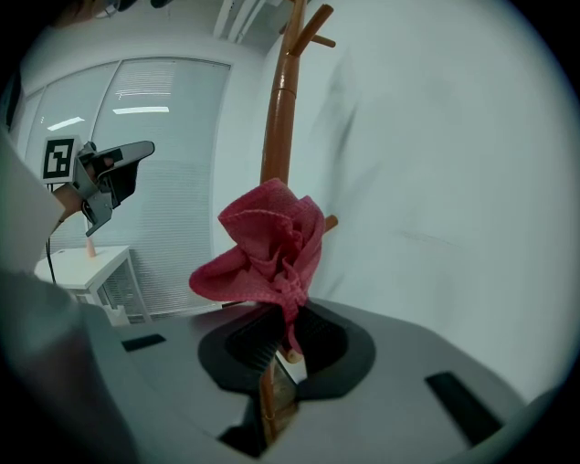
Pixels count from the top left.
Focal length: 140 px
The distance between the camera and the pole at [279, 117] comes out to 13 centimetres.
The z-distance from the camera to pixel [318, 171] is 40 centimetres.
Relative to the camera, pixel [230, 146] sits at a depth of 86 centimetres.
